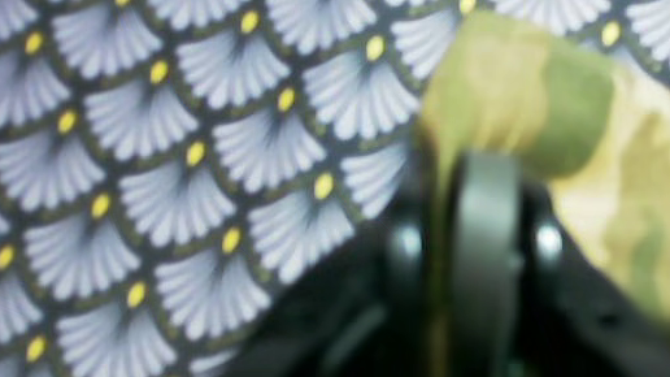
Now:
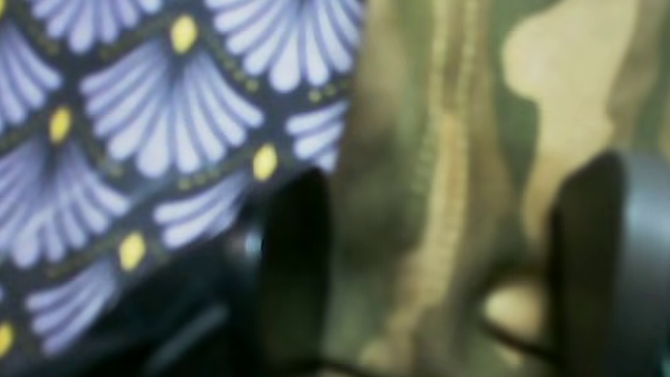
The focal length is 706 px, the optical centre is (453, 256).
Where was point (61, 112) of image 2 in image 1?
[232, 232]
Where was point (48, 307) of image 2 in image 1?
out of view
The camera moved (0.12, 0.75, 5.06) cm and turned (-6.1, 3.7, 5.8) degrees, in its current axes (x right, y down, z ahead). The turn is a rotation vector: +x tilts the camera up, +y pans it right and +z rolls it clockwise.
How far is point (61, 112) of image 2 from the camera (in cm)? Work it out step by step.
Match in image 1: (232, 232)
Lens distortion: small
Without the rotation = (232, 232) rotated by (6.1, -3.7, -5.8) degrees = (174, 180)
Shift in x = 174 - 61 = 113 px
Pixels from centre = 174 - 453 = -279 px
Depth = (focal length · move right - pixels from centre · move ahead) / shift = (706 · 0.12 - (-279) · 5.06) / 113 = (84.72 - (-1411.74)) / 113 = 1496.46 / 113 = 13.2 cm
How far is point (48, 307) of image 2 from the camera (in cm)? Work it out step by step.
Match in image 1: out of view, so can't triangulate
Estimated depth ≈ 12.6 cm
